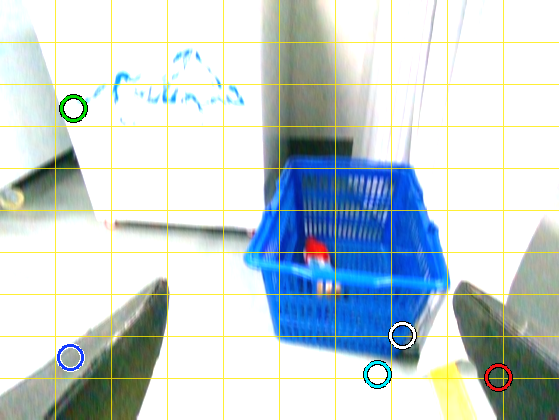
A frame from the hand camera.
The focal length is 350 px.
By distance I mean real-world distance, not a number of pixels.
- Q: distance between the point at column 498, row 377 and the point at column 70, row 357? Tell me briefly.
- My estimate is 96 millimeters.
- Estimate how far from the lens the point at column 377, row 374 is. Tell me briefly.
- I'd estimate 669 millimeters.
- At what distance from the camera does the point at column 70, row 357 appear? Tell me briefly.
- About 69 millimeters from the camera.
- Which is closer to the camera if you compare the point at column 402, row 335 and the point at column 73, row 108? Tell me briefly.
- Going with the point at column 402, row 335.
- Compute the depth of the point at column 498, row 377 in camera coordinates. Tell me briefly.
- 82 millimeters from the camera.
